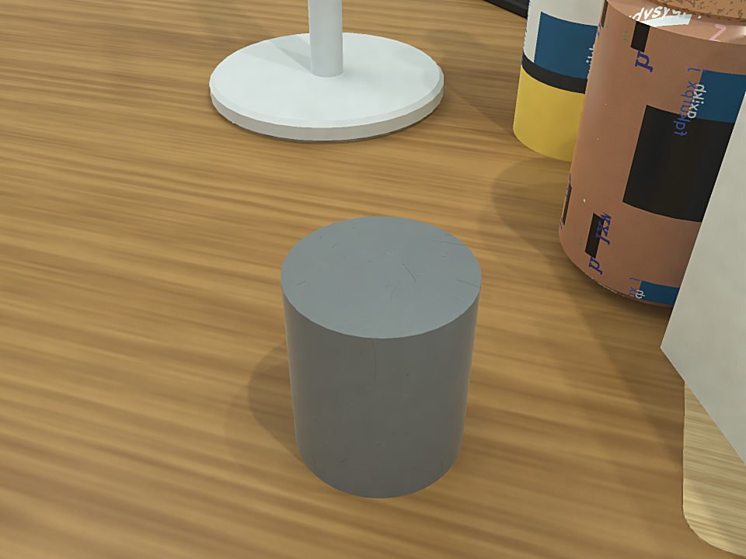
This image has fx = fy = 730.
[request] How wide does the hand have to open to take the cylinder?
[reply] 5.5 centimetres
[request] Determine the length of the cylinder.
[reply] 8.9 centimetres, roughly.
[request] Depth of the cylinder from the viewer?
[reply] Depth: 19.2 centimetres.
